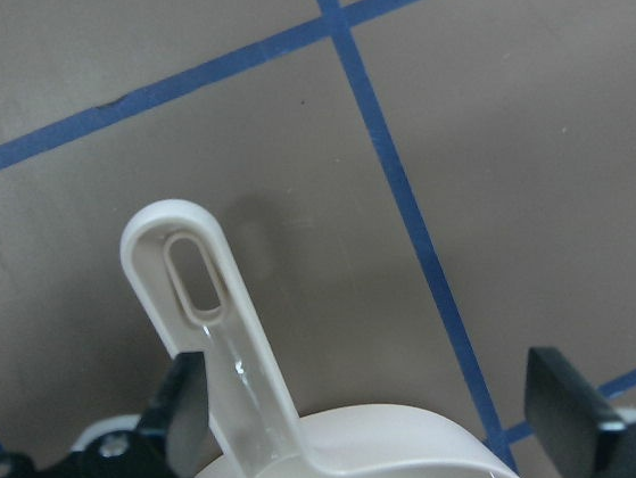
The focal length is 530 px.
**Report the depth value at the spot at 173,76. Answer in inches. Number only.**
9.7

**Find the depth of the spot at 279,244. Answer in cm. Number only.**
26.6

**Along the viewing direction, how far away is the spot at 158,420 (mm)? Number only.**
109

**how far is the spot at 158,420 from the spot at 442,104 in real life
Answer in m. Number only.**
0.208

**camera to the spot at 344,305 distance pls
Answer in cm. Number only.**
27.6

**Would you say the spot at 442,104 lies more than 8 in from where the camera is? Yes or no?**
Yes.

